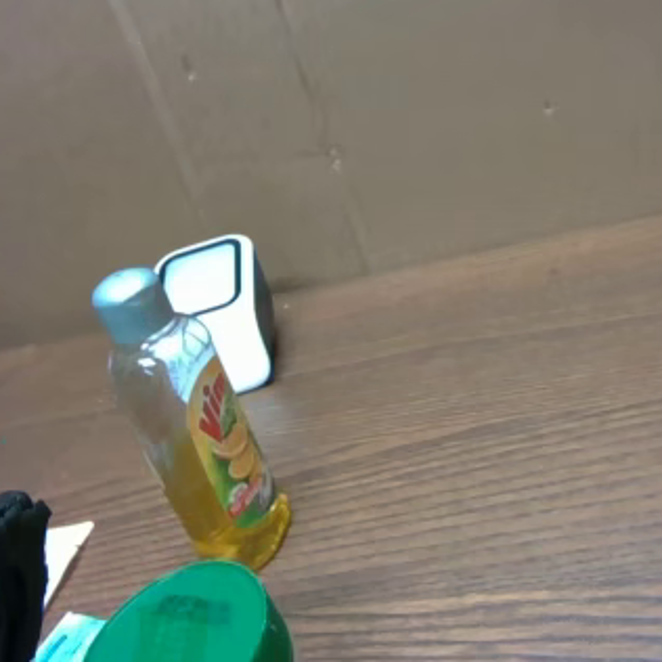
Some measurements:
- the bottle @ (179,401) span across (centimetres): 4.8
